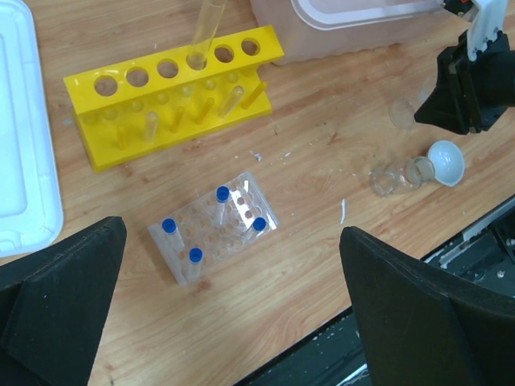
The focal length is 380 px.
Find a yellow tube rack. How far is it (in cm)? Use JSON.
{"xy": [134, 88], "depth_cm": 36.6}
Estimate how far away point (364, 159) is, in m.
0.527
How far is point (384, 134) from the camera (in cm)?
54.2
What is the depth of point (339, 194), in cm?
50.6
